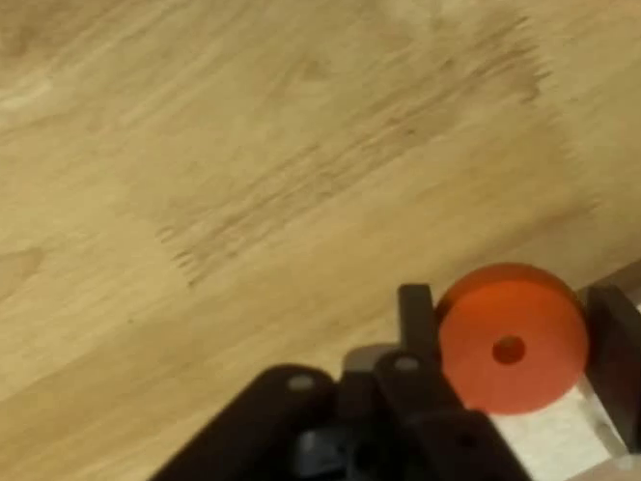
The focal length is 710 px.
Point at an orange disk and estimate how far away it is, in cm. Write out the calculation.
Pixel: (513, 329)
Edges: (504, 264), (523, 411)
Size in pixels = √((523 - 504)² + (411 - 264)²) = 148 px
Real size ≈ 3.4 cm
Depth = focal length · real size / size in pixels = 710 · 3.4 / 148 = 16.3 cm
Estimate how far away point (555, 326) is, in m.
0.157
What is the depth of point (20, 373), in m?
0.238
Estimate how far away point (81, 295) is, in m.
0.232
